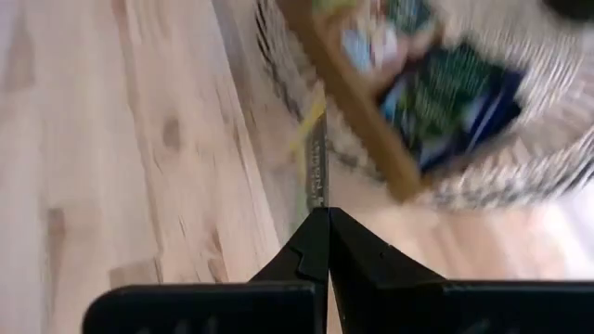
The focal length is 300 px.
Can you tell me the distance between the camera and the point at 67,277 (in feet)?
0.74

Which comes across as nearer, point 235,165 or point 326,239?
point 326,239

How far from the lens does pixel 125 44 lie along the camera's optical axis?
0.29m

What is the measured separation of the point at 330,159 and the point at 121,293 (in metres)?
0.22

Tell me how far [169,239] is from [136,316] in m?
0.22

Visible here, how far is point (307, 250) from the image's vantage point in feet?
0.23

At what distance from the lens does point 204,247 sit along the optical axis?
0.765 feet

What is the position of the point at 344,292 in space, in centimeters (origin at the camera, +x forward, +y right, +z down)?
(8.0, 1.1, 3.3)

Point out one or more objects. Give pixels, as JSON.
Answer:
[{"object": "sachet", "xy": [316, 162]}]

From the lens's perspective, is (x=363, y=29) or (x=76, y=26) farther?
(x=76, y=26)

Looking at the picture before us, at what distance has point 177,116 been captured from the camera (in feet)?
0.88

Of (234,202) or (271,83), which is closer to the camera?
(234,202)

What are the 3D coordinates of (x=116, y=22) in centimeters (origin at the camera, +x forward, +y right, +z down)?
(30.4, -19.1, -14.9)

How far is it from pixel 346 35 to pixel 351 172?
0.11m

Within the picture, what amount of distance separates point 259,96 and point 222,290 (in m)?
0.26

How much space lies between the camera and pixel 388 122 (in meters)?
0.21

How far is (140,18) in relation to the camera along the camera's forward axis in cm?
30.5

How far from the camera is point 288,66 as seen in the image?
280 mm
